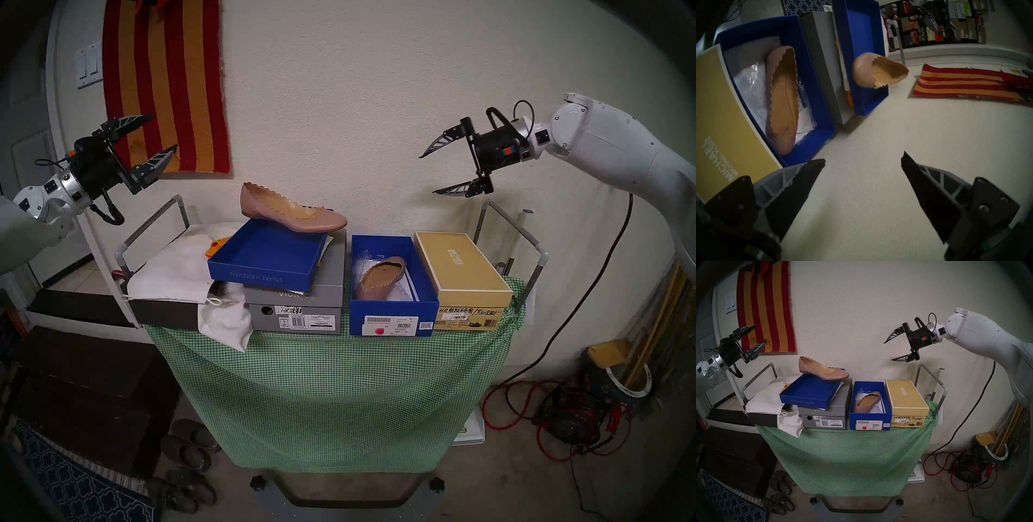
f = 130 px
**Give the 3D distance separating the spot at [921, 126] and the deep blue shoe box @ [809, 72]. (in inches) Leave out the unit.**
13.7

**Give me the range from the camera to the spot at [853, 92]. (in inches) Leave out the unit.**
13.4

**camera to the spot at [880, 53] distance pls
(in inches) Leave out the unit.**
15.9

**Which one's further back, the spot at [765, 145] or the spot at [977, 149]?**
spot at [977, 149]

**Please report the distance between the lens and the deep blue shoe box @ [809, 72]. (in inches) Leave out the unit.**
11.3

